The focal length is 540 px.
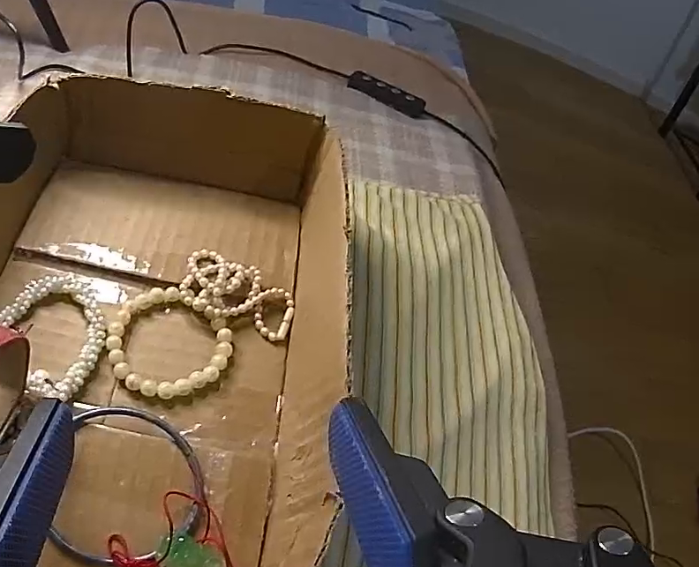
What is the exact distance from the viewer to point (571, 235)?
1.032 meters

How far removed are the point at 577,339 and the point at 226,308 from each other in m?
0.756

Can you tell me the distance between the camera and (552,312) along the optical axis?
881 mm

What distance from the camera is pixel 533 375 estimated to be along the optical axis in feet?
0.992

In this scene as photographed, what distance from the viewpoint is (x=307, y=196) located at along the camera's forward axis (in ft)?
1.018

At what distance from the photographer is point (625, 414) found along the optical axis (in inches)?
31.27

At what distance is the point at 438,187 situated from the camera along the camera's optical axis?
0.391 m

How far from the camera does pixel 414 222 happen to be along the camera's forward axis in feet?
1.139

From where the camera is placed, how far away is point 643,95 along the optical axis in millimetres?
1709

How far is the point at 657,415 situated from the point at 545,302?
29.3 centimetres

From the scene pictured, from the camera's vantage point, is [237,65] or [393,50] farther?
[393,50]

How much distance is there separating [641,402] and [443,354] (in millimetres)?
716

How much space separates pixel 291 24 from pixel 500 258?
1.016 feet

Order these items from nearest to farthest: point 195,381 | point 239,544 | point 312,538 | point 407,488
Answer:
1. point 407,488
2. point 312,538
3. point 239,544
4. point 195,381

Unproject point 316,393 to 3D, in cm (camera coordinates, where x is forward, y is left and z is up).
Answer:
(21.6, 1.2, -4.4)

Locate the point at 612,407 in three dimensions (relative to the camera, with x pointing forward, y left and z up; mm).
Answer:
(795, -437, -195)

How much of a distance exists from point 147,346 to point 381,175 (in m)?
0.211

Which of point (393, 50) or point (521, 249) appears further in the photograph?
point (393, 50)

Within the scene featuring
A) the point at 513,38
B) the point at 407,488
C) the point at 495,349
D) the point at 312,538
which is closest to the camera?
the point at 407,488

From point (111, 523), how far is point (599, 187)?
126.4 cm

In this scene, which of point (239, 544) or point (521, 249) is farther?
point (521, 249)

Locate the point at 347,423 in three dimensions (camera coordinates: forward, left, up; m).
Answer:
(0.113, 0.000, -0.029)

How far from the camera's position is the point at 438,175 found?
40.1cm
